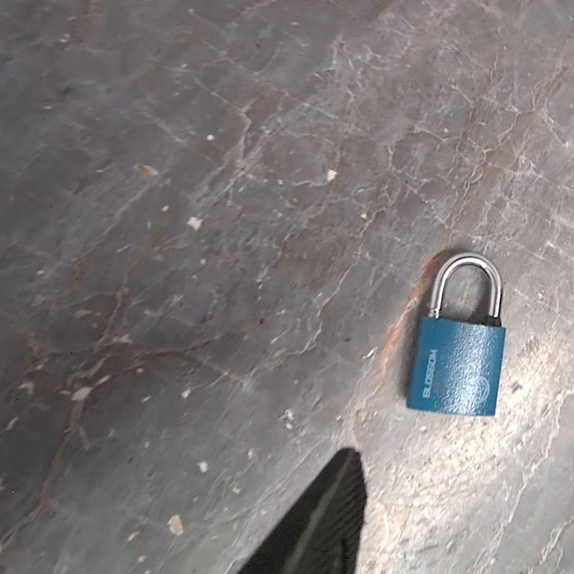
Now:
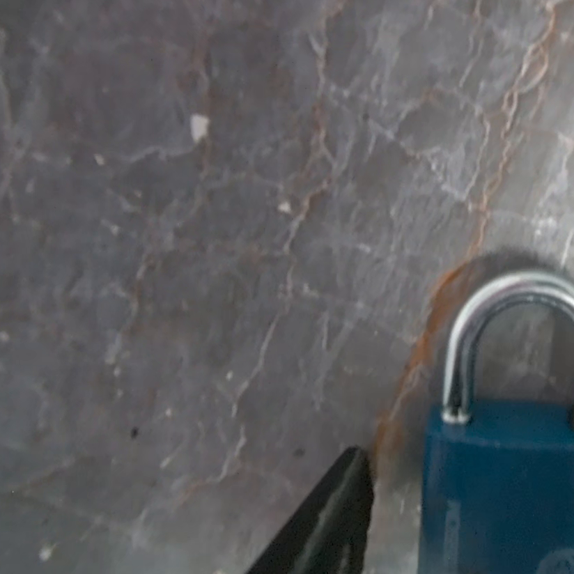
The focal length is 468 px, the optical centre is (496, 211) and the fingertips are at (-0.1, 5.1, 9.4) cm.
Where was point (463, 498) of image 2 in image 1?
[438, 348]
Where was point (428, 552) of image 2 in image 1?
[418, 377]
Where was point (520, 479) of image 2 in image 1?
[464, 340]
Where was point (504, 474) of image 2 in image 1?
[458, 337]
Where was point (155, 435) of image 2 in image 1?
[272, 324]
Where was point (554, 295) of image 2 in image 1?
[480, 265]
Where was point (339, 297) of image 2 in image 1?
[382, 260]
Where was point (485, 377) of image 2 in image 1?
[445, 306]
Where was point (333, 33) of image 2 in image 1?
[397, 147]
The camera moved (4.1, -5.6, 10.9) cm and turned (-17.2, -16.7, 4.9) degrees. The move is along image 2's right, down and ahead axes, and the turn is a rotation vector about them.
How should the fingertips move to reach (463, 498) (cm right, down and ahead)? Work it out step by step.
In image 1: (438, 348)
Lens distortion: small
Without the rotation = (438, 348) rotated by (17.2, 16.7, -4.9) degrees = (582, 202)
Shift in y = 202 - 498 = -296 px
Pixels from centre = 202 - 211 = -9 px
Depth = (focal length * move down - pixels from centre * move ahead) / shift = (468 * (-5.6) - (-9) * 10.9) / (-296) = (-2620.8 - (-98.1)) / (-296) = -2522.7 / (-296) = 8.5 cm
Right of the camera ≈ -0.6 cm
Down from the camera ≈ 4.9 cm
Offset = (right, down, depth) - fingertips = (-0.6, 4.9, 8.5) - (-0.1, 5.1, 9.4) = (-0.5, -0.2, -0.9) cm
Between the fingers? yes
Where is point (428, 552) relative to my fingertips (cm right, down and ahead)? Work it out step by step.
In image 1: (418, 377)
Lens distortion: small
Without the rotation = (418, 377) rotated by (17.2, 16.7, -4.9) degrees = (565, 229)
Shift in y = 229 - 552 = -323 px
Pixels from centre = 229 - 211 = 18 px
Depth = (focal length * move down - pixels from centre * move ahead) / shift = (468 * (-5.6) - 18 * 10.9) / (-323) = (-2620.8 - 196.2) / (-323) = -2817 / (-323) = 8.7 cm
Right of the camera ≈ -1.3 cm
Down from the camera ≈ 6.0 cm
Offset = (right, down, depth) - fingertips = (-1.3, 6.0, 8.7) - (-0.1, 5.1, 9.4) = (-1.2, 0.9, -0.7) cm
Between the fingers? yes
